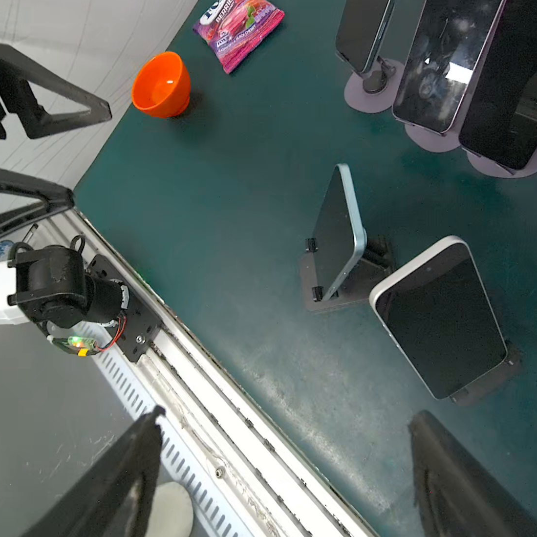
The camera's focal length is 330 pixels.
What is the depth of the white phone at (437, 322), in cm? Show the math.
True size ≈ 7.1 cm
Edges: (399, 348), (485, 291)
Apparent size = √((485 − 399)² + (348 − 291)²) = 103 px
Depth = focal length × true size / apparent size = 330 × 7.1 / 103 = 22.7 cm
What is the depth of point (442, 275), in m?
0.217
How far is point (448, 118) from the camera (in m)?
0.345
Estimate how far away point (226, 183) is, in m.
0.521
